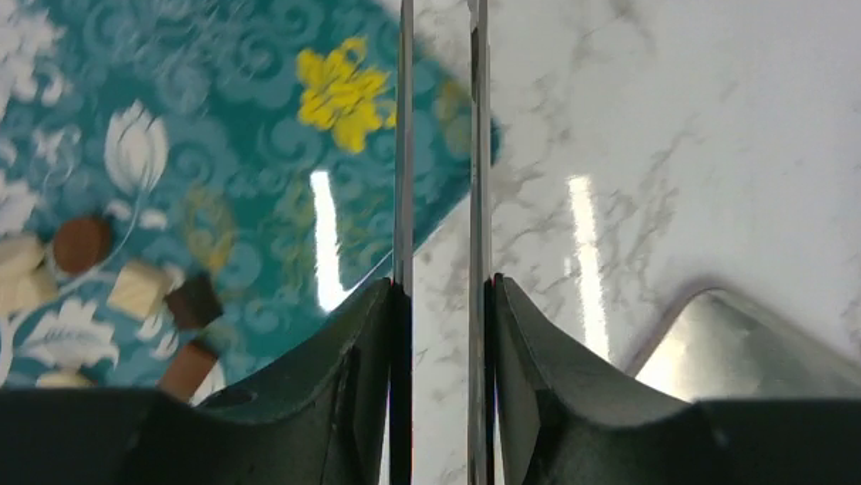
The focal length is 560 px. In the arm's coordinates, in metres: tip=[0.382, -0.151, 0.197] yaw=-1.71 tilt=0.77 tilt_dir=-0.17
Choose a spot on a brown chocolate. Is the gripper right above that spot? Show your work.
Brown chocolate: at (80, 245)
Where the gripper would land: (435, 222)
Error right in the image ≈ -0.195 m
Error up in the image ≈ -0.009 m
Image right, in the arm's axes = (cos(yaw), sin(yaw)) = (cos(-1.71), sin(-1.71)) = (-0.139, -0.990)
Image up, in the arm's axes = (-sin(yaw), cos(yaw)) = (0.990, -0.139)
Move = error right × image right + error up × image up = -0.195 × (-0.139, -0.990) + (-0.009) × (0.990, -0.139) = (0.018, 0.194) m
Target = tip + move = (0.382, -0.151) + (0.018, 0.194) = (0.400, 0.043) m
Length of the move = √(0.018² + 0.194²) = 0.195 m
Lined up (within 0.02 m)? 0.195 ≥ 0.02, so no
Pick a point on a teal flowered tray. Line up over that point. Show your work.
Teal flowered tray: at (191, 70)
Where the gripper would land: (435, 222)
Error right in the image ≈ -0.134 m
Error up in the image ≈ 0.086 m
Image right, in the arm's axes = (cos(yaw), sin(yaw)) = (cos(-1.71), sin(-1.71)) = (-0.139, -0.990)
Image up, in the arm's axes = (-sin(yaw), cos(yaw)) = (0.990, -0.139)
Move = error right × image right + error up × image up = -0.134 × (-0.139, -0.990) + 0.086 × (0.990, -0.139) = (0.104, 0.121) m
Target = tip + move = (0.382, -0.151) + (0.104, 0.121) = (0.486, -0.030) m
Length of the move = √(0.104² + 0.121²) = 0.160 m
Lined up before moving (within 0.02 m)? 0.160 ≥ 0.02, so no
